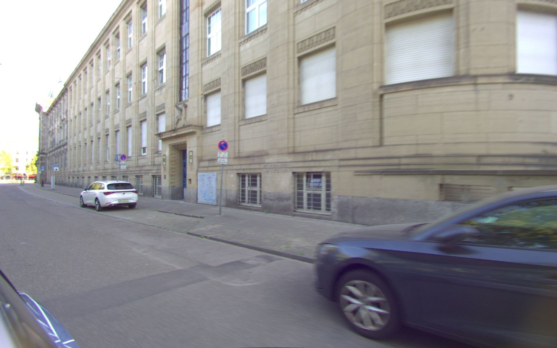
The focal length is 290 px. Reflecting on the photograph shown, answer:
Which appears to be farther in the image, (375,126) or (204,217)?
(204,217)

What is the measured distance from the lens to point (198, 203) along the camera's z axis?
1513 centimetres

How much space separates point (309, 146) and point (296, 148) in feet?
2.12

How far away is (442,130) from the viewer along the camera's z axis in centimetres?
745

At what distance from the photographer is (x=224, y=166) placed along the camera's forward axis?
13627mm

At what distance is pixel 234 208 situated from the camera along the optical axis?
12.9 m

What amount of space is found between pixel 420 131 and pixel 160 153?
16.0 metres

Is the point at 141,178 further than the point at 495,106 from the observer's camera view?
Yes

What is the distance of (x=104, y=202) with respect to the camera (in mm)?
13479

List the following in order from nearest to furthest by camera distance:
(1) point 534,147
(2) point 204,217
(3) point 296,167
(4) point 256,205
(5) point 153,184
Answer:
(1) point 534,147 < (3) point 296,167 < (2) point 204,217 < (4) point 256,205 < (5) point 153,184

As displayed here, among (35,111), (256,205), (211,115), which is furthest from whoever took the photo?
(35,111)

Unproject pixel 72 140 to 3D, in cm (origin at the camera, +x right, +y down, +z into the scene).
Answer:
(-2936, -458, 4206)

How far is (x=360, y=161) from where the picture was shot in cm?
851

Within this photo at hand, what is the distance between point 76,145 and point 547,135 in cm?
4686

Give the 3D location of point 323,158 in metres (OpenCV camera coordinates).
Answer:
(1.61, -0.47, 9.52)

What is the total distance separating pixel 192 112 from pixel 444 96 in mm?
12447

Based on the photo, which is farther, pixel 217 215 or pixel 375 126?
pixel 217 215

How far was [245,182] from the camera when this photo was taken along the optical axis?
41.2 feet

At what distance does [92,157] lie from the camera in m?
32.7

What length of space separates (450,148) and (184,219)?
8.99 metres

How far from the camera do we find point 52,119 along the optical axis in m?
59.8

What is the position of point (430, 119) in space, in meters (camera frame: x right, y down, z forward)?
(4.06, -1.37, 7.55)

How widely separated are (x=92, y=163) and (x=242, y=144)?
29.7 metres
